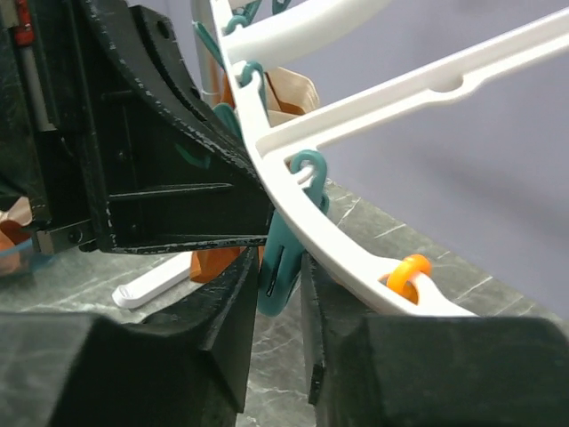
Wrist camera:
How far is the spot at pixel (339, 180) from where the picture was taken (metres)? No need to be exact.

0.66

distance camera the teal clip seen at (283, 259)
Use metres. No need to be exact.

0.13

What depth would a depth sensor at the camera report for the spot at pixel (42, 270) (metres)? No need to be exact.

0.51

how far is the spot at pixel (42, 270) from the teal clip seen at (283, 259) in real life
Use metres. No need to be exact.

0.53

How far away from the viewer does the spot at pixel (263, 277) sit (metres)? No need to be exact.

0.14

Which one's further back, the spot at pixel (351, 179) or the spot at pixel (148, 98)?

spot at pixel (351, 179)

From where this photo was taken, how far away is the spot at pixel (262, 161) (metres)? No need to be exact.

0.12

